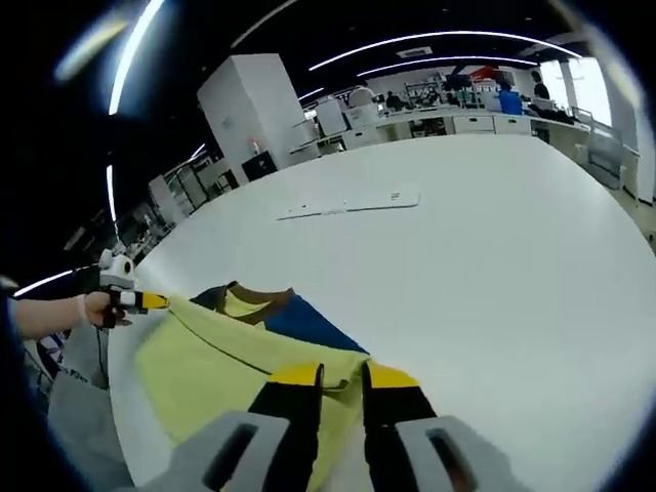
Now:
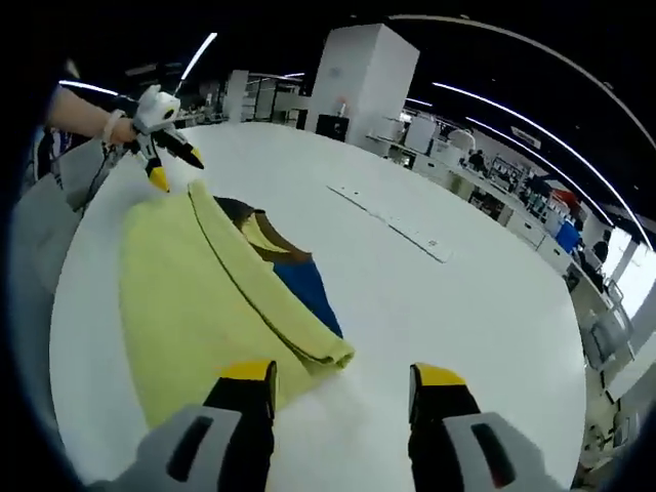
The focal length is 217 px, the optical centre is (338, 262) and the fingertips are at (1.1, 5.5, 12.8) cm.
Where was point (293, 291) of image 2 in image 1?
[291, 335]
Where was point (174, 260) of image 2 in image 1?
[188, 375]
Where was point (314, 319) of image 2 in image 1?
[320, 349]
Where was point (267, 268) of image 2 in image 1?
[259, 330]
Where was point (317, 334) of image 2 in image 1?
[329, 362]
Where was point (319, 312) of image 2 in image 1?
[323, 338]
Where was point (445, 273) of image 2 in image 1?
[425, 213]
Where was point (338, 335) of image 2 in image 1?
[350, 348]
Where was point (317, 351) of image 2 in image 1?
[333, 380]
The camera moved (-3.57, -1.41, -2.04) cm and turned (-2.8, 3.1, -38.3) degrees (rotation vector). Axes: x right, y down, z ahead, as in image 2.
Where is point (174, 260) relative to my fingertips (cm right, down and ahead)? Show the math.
Match in image 1: (188, 375)
Lens distortion: too large to triangulate
Depth by eye: about 19.2 cm
Right of the camera: about -18.4 cm
Down from the camera: about -0.2 cm
From the fingertips = (right, down, depth) - fingertips = (-18.4, -0.2, 19.2) - (1.1, 5.5, 12.8) = (-19.5, -5.7, 6.4) cm
Between the fingers? no
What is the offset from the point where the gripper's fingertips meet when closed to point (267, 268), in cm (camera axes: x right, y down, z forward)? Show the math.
Match in image 1: (259, 330)
Lens distortion: too large to triangulate
Depth by eye: about 21.3 cm
Right of the camera: about -7.4 cm
Down from the camera: about 0.5 cm
From the fingertips = (right, down, depth) - fingertips = (-7.4, 0.5, 21.3) - (1.1, 5.5, 12.8) = (-8.5, -5.0, 8.5) cm
Between the fingers? no
